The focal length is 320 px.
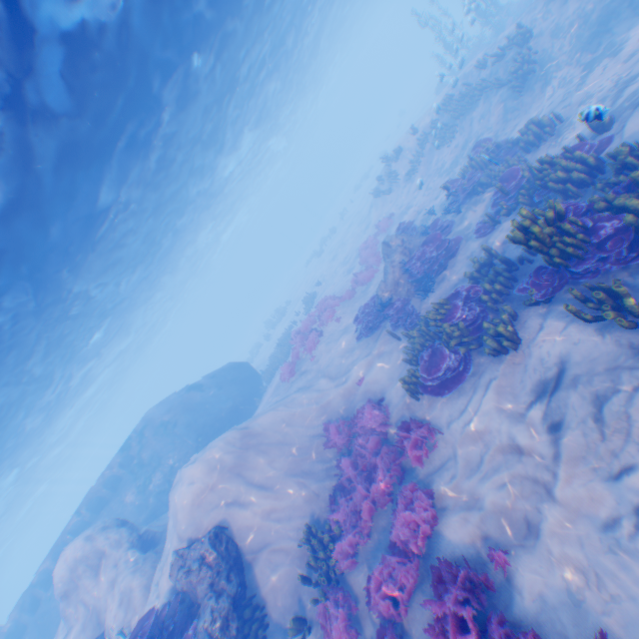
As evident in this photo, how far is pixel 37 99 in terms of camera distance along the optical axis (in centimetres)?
812

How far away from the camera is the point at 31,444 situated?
2569cm

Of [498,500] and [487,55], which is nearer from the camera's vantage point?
[498,500]

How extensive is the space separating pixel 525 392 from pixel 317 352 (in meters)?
11.3

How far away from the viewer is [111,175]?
13086mm

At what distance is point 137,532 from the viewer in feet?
43.7

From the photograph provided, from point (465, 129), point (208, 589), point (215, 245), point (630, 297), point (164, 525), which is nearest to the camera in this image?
point (630, 297)

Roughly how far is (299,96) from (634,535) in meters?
46.5

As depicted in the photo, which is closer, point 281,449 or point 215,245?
point 281,449

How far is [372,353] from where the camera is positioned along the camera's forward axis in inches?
525

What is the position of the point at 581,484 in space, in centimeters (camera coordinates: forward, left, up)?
(515, -422, -266)

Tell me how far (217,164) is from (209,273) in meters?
43.3

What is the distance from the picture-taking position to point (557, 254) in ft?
20.5

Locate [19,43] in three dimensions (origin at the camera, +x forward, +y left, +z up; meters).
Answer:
(6.95, 6.52, 6.00)

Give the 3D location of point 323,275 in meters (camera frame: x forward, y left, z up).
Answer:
(30.62, -0.43, 4.26)

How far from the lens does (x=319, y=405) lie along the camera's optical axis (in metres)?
13.0

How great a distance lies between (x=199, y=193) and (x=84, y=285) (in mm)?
12412

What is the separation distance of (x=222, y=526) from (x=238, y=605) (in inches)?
76.1

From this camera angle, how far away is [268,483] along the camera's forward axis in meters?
10.2

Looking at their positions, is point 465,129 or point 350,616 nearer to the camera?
point 350,616

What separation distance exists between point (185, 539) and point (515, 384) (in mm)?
10329

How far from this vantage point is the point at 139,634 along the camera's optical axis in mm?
7719

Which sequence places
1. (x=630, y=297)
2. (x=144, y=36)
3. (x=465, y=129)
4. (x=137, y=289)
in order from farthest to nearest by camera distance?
(x=137, y=289)
(x=465, y=129)
(x=144, y=36)
(x=630, y=297)
